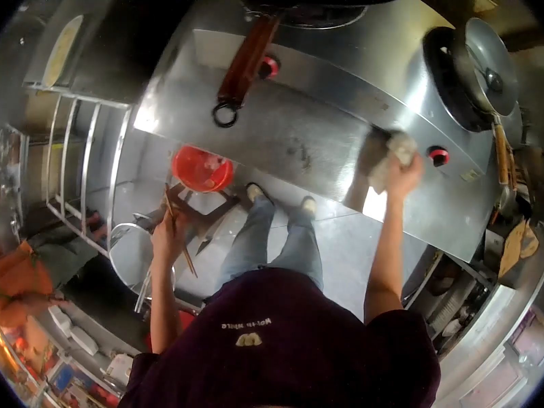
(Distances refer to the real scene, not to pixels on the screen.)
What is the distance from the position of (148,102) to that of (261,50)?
1.419ft

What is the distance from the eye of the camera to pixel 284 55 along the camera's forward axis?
415 millimetres

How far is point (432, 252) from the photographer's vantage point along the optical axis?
1411mm

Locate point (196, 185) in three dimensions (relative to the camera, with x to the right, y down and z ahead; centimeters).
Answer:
(-38.3, -9.3, 101.3)

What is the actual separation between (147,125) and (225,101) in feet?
1.402

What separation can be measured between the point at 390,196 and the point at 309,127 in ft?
0.802

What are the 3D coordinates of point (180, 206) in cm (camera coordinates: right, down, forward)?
(-40.8, 1.1, 87.7)

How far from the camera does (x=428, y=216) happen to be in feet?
1.661

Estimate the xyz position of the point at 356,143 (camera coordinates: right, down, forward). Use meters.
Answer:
(0.202, -0.147, 0.461)

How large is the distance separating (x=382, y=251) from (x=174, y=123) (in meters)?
0.587

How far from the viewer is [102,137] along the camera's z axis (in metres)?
1.323

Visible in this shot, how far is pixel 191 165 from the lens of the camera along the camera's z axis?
40.27 inches

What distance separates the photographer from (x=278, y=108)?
0.466m

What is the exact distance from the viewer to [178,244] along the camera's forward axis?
0.399m

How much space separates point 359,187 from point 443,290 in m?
1.612

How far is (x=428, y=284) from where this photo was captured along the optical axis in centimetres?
122.6

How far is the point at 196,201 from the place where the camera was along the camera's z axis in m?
1.298
